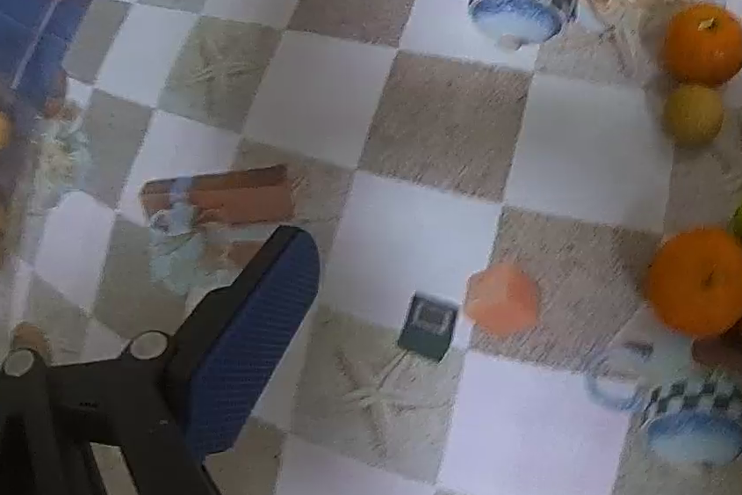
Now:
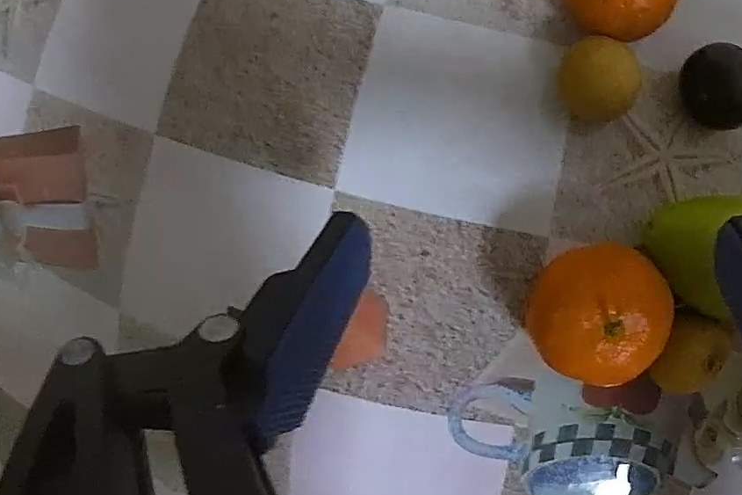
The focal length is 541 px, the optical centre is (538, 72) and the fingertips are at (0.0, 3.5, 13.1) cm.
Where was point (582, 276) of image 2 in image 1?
[687, 257]
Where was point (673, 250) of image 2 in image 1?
out of view
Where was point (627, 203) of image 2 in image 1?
[721, 206]
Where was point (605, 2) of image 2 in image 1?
[693, 59]
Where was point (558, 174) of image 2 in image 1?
[667, 187]
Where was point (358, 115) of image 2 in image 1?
[519, 150]
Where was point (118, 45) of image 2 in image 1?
[320, 105]
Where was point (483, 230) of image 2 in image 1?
[613, 230]
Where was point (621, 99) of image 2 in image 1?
[711, 129]
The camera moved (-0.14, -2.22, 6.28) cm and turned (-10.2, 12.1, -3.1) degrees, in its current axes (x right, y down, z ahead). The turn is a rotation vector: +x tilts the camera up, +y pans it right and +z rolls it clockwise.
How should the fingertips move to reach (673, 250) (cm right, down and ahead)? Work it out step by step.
In image 1: out of view, so can't triangulate
Estimated depth: about 13.9 cm
Right of the camera: about 3.7 cm
Down from the camera: about 4.9 cm
Offset = (right, down, depth) - fingertips = (3.7, 4.9, 13.9) - (0.0, 3.5, 13.1) = (3.7, 1.4, 0.8) cm
Between the fingers? maybe
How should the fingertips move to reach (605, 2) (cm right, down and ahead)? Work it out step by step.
In image 1: (693, 59)
Lens distortion: small
With the camera's turn undone = (693, 59) rotated by (10.2, -12.1, 3.1) degrees = (579, -32)
Parallax in y = -32 - 2 = -34 px
Pixels from centre = -32 - 72 = -104 px
Depth = (focal length * move down - pixels from centre * move ahead) / parallax = (541 * (-2.22) - (-104) * 6.28) / (-34) = (-1201.02 - (-653.12)) / (-34) = -547.9 / (-34) = 16.1 cm
Right of the camera = (x - centre x) * depth / focal length = (605 - 538) * 16.1 / 541 = 2.0 cm
Down from the camera = (y - centre y) * depth / focal length = (2 - 72) * 16.1 / 541 = -2.1 cm
Offset = (right, down, depth) - fingertips = (2.0, -2.1, 16.1) - (0.0, 3.5, 13.1) = (2.0, -5.6, 3.0) cm
Between the fingers? no
